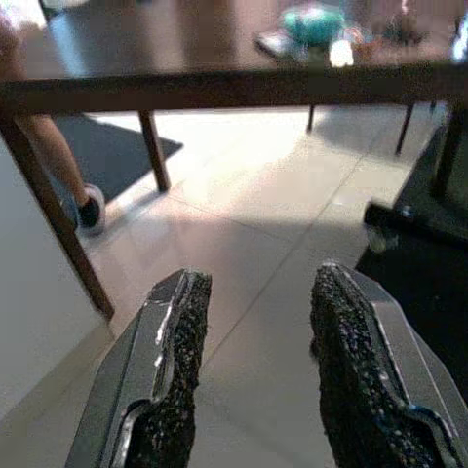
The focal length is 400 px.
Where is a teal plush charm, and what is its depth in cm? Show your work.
Pixel: (313, 24)
Edge pixels: (283, 28), (343, 20)
Size in the image = sqrt((343 - 283)^2 + (28 - 20)^2) = 61 px
Physical size ≈ 8.8 cm
Depth = focal length * physical size / size in the image = 400 * 8.8 / 61 = 57.7 cm
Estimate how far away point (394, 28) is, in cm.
56.6
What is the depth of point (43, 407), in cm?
88.0
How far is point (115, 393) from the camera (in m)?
0.068
